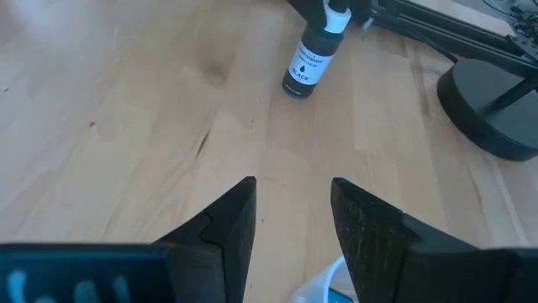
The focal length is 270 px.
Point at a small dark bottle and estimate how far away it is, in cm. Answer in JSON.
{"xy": [320, 42], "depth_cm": 23.1}
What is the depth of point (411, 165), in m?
0.28
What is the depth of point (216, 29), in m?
0.32
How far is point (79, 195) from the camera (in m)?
0.19
